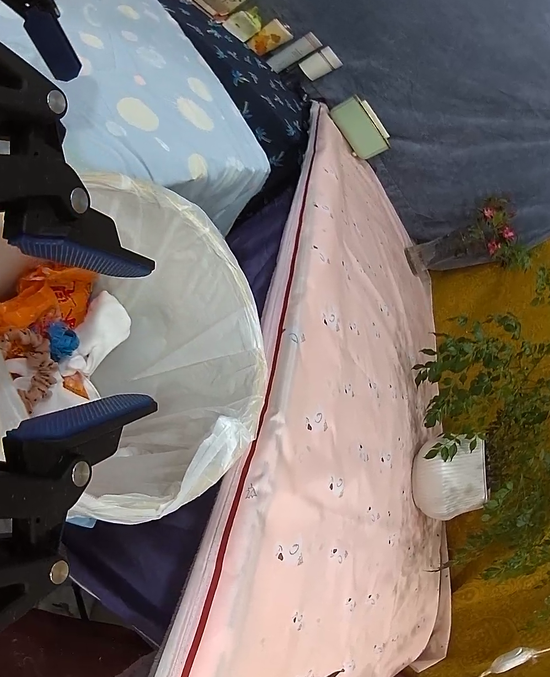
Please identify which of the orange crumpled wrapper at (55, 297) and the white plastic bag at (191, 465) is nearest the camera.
the white plastic bag
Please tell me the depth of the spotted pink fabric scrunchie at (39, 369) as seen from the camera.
0.255 m
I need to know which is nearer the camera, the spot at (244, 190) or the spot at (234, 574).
the spot at (234, 574)
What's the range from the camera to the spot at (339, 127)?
0.856 m
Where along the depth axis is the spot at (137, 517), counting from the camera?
0.164 m
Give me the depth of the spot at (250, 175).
0.444 m
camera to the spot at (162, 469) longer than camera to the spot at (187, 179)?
no
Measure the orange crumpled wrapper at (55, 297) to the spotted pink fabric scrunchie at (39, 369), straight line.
0.074 m
